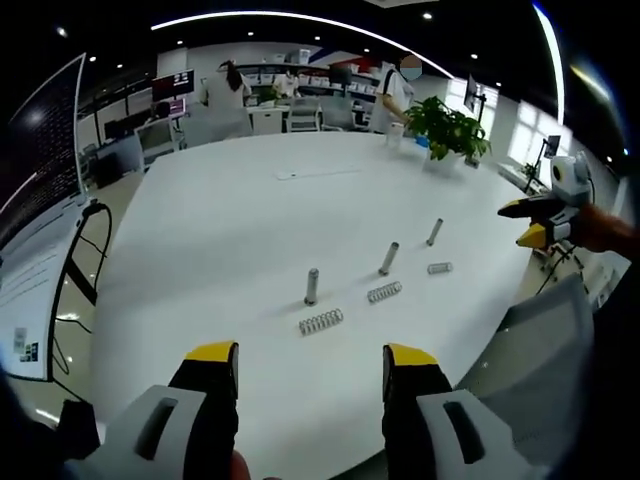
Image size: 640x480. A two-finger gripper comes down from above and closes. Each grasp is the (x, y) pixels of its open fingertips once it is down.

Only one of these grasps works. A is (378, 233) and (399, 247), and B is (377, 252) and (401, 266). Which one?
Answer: B

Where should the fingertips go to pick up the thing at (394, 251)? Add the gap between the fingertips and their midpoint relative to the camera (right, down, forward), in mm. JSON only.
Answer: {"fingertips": [[373, 251], [404, 269]], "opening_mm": 54, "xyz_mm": [110, 16, 298]}

